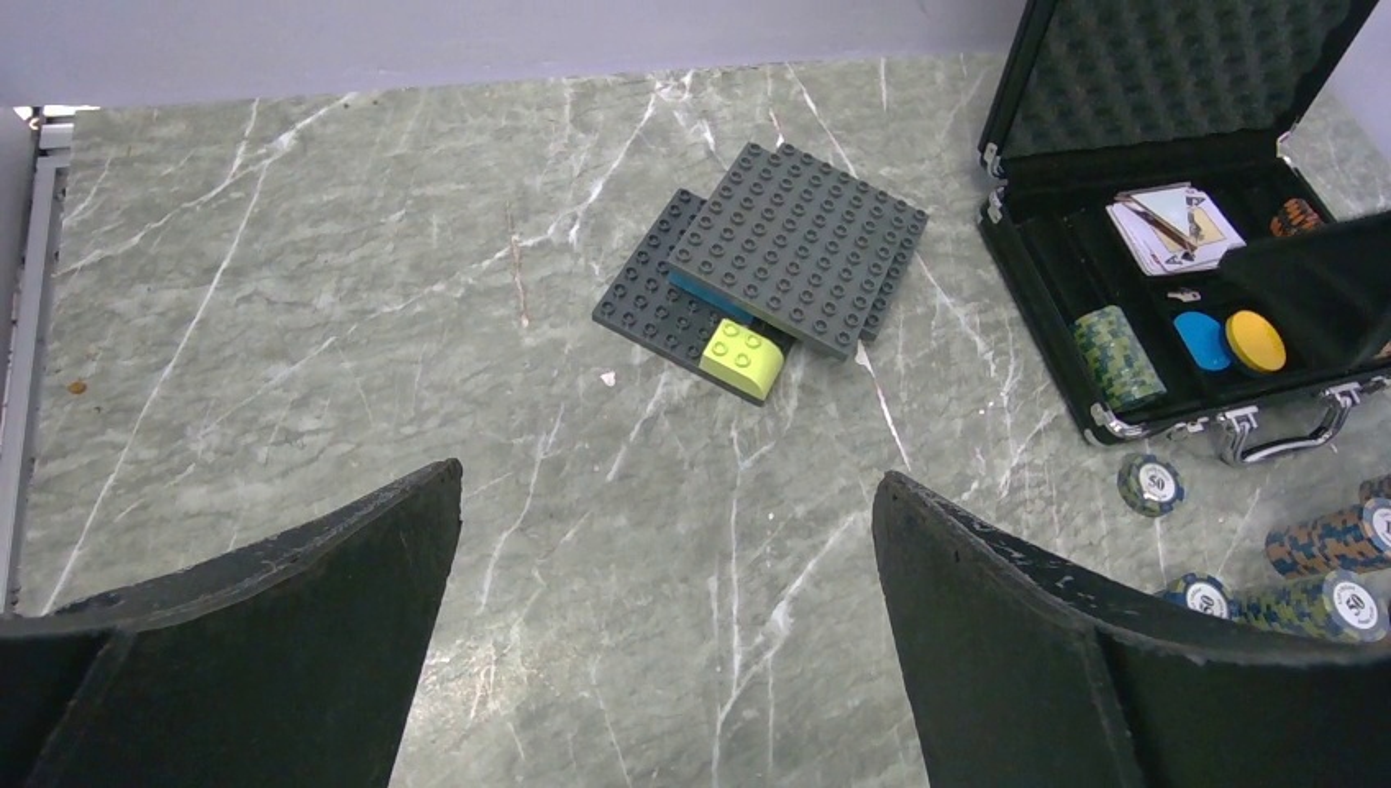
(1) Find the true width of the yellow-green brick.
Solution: 1.9in
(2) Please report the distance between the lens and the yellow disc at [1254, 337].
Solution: 20.7in
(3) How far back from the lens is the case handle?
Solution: 19.8in
